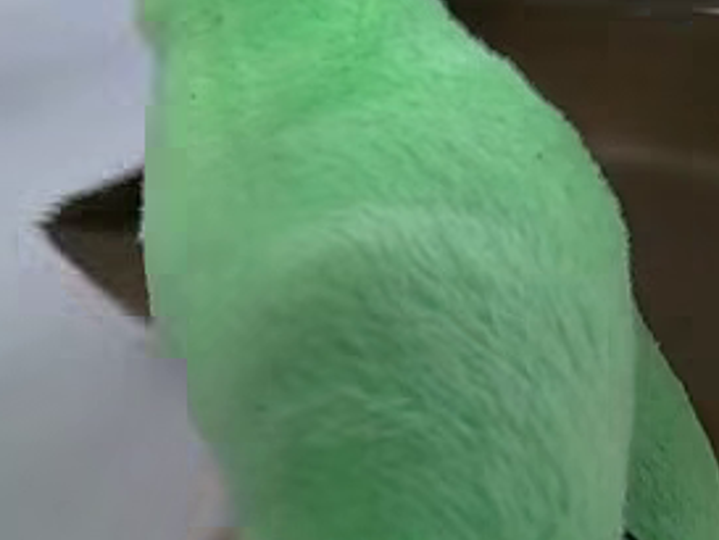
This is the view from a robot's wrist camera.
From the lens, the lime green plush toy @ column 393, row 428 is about 5.7 cm away.
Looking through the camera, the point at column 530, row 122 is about 7.2 cm away.
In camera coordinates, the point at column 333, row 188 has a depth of 6.6 cm.
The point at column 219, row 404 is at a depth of 6.3 cm.
